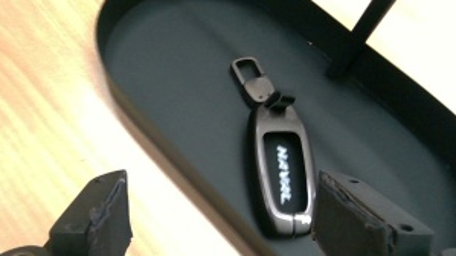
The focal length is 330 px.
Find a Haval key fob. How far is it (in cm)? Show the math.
Position in the image: (284, 166)
Edges: (254, 150), (306, 139)
Size in pixels = √((306 − 254)² + (150 − 139)²) = 53 px
True size ≈ 3.5 cm
Depth = focal length × true size / size in pixels = 330 × 3.5 / 53 = 21.8 cm
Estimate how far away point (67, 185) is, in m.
0.21
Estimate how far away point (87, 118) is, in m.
0.23
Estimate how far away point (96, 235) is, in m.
0.07
